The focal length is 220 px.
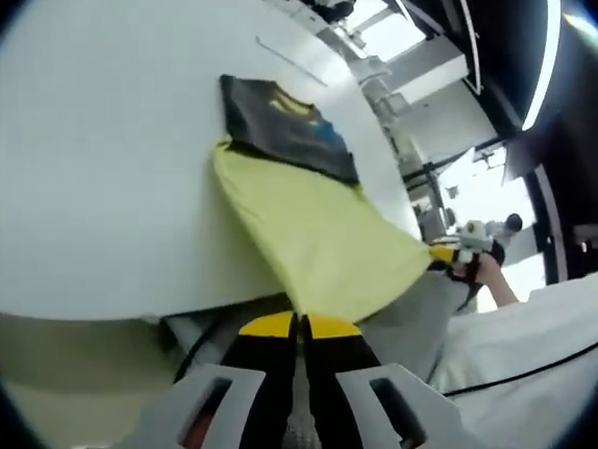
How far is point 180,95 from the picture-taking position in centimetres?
22.5

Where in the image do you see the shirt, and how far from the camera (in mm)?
(309, 220), 286 mm

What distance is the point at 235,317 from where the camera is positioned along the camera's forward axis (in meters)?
0.203

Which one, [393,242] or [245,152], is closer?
[245,152]

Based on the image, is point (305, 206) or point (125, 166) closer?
point (125, 166)

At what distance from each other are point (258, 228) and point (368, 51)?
19.437ft

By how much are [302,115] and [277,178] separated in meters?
0.197

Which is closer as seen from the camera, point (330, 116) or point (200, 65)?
point (200, 65)

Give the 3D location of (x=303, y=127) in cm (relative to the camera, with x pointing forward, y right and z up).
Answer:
(39.2, 0.9, 18.3)

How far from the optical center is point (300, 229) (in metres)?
0.266

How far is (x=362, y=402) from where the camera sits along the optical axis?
45 mm

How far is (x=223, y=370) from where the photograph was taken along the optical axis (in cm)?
6.0

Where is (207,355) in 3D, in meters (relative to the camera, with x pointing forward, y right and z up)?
(0.165, -0.083, -0.121)

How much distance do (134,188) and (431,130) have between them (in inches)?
213.93

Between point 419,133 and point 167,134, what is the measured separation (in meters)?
5.385

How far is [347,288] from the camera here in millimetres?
245

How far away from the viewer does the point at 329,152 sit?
41.4 centimetres

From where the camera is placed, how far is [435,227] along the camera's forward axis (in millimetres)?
1923
